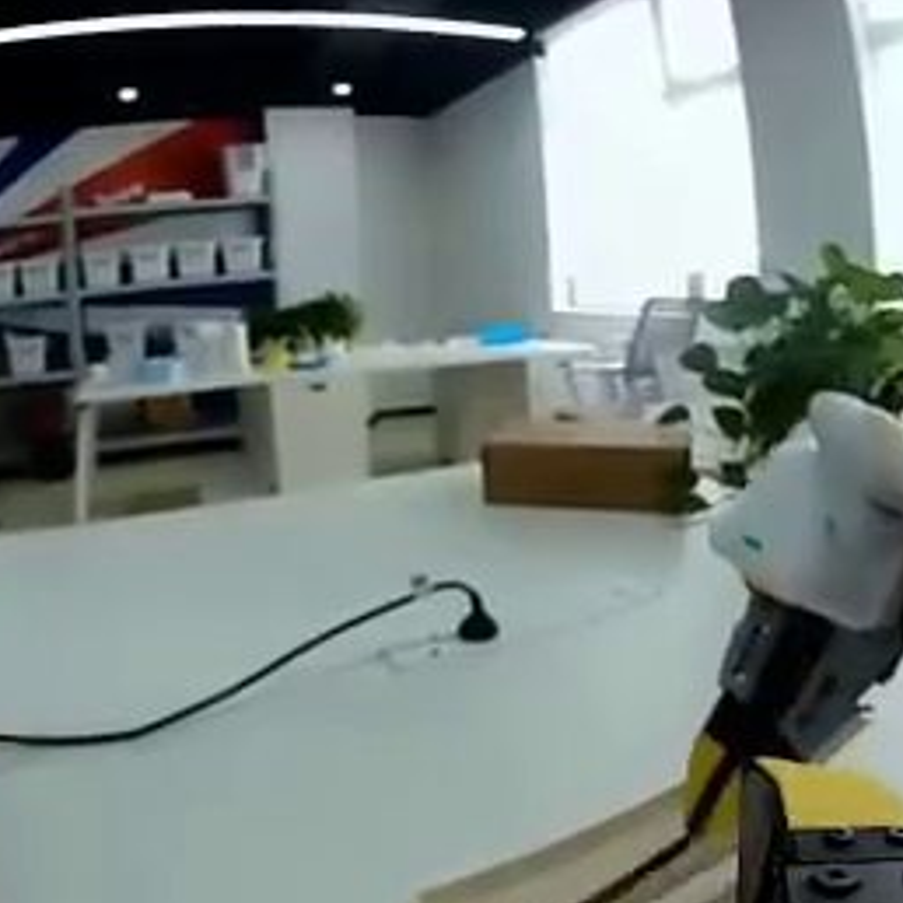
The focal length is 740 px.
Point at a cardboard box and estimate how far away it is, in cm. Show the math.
Location: (537, 460)
Edge pixels: (484, 467), (687, 467)
Size in pixels = 687 − 484 = 203 px
True size ≈ 27.7 cm
Depth = focal length × true size / size in pixels = 740 × 27.7 / 203 = 101.0 cm
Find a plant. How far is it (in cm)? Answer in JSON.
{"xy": [841, 327], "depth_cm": 87.2}
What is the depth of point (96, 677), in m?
0.600
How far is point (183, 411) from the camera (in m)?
5.001
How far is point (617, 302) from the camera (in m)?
4.163
